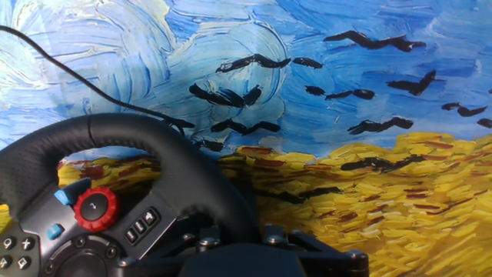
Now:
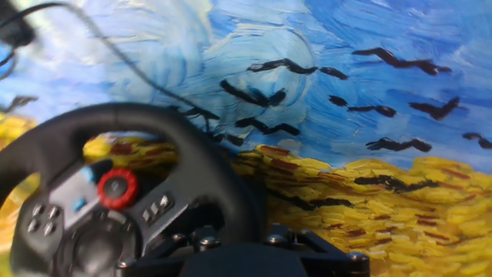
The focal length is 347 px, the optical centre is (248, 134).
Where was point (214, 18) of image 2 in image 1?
[173, 20]
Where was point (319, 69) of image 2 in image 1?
[292, 61]
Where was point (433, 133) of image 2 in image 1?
[412, 109]
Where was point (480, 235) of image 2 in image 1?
[467, 199]
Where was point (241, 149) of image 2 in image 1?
[222, 154]
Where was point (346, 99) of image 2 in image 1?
[323, 88]
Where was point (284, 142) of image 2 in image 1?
[265, 140]
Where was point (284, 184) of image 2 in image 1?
[270, 181]
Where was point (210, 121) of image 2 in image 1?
[184, 130]
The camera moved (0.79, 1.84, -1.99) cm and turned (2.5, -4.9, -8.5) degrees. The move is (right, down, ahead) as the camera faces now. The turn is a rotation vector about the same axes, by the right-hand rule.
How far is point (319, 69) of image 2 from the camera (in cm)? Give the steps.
Match in image 1: (292, 61)
Lens distortion: small
Without the rotation = (292, 61) rotated by (-2.5, 4.9, 8.5) degrees = (331, 85)
Parallax in y = 85 − 69 = 16 px
Pixels from centre = 85 − 134 = -49 px
Depth = (focal length × move down − pixels from centre × move ahead) / parallax = (347 × 1.84 − (-49) × (-1.99)) / 16 = (638.48 − 97.51) / 16 = 540.97 / 16 = 33.8 cm
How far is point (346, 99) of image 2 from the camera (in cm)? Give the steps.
Match in image 1: (323, 88)
Lens distortion: small
Without the rotation = (323, 88) rotated by (-2.5, 4.9, 8.5) degrees = (359, 116)
Parallax in y = 116 − 99 = 17 px
Pixels from centre = 116 − 134 = -18 px
Depth = (focal length × move down − pixels from centre × move ahead) / parallax = (347 × 1.84 − (-18) × (-1.99)) / 17 = (638.48 − 35.82) / 17 = 602.66 / 17 = 35.5 cm
